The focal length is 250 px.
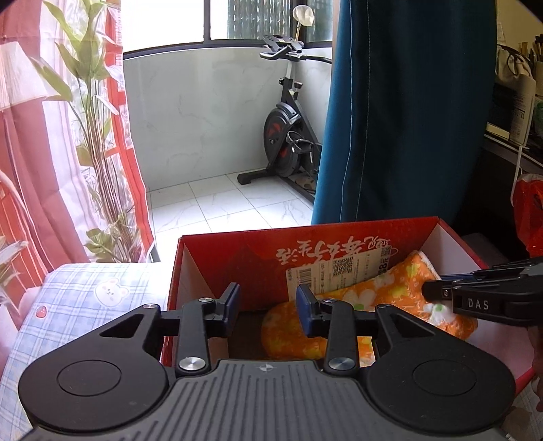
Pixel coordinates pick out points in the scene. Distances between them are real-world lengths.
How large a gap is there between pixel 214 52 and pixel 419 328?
6.264ft

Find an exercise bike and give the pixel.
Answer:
[288,135]

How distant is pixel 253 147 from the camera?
1923 mm

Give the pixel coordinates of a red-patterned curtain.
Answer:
[20,142]

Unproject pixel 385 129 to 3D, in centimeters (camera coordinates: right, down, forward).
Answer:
(17.4, -14.8, 32.5)

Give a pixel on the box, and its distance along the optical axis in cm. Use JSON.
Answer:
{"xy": [305, 231], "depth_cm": 24.8}

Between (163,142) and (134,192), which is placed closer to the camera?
(134,192)

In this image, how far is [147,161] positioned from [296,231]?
1733 mm

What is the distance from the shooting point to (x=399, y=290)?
254 mm

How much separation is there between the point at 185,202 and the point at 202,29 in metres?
1.30

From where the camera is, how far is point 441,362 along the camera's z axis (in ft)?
0.17

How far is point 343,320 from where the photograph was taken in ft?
0.28

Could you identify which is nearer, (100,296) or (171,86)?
(100,296)

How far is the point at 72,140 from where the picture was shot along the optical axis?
419 mm

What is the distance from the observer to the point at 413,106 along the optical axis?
302mm

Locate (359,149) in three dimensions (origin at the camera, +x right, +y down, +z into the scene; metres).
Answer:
(0.133, -0.116, 0.339)

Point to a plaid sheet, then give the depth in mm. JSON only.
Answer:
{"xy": [85, 291], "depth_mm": 325}

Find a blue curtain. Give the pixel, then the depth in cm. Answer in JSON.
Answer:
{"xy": [400, 112], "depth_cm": 30.9}

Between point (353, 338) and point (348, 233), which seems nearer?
point (353, 338)

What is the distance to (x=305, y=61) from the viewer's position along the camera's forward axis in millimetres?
1343

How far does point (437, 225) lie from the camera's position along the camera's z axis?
271mm

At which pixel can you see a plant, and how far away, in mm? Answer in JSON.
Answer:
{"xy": [98, 135], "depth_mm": 520}

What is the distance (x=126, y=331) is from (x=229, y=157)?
1930 millimetres
